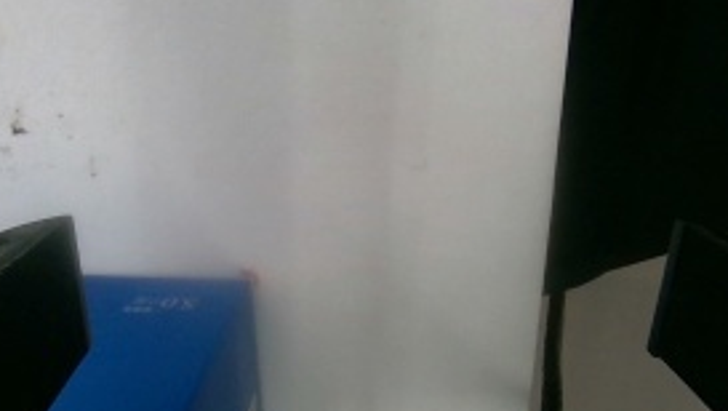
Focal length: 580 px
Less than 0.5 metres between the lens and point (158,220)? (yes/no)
yes
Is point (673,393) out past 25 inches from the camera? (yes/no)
yes
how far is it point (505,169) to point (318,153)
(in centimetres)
8.6
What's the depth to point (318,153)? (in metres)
0.272
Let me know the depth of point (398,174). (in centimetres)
27.5
